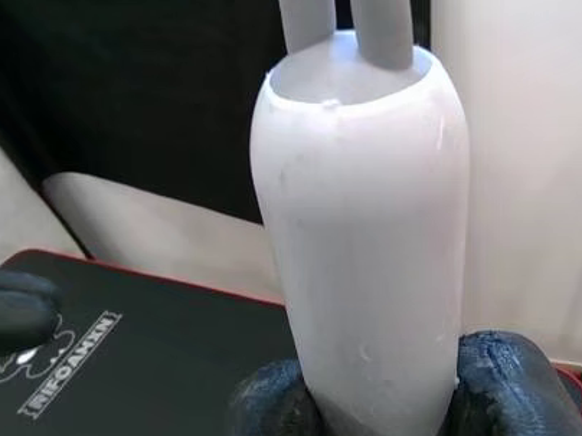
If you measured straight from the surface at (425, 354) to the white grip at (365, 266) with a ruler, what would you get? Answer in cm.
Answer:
That's roughly 1.5 centimetres.
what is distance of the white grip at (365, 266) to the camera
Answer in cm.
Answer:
Maybe 6.8 centimetres.
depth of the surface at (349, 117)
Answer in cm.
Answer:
It's 6.3 centimetres away.
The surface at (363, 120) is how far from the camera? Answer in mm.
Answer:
Close to 63 millimetres.
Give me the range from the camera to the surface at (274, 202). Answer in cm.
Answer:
Approximately 7.1 centimetres.
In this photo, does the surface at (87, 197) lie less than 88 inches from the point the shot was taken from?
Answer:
Yes.
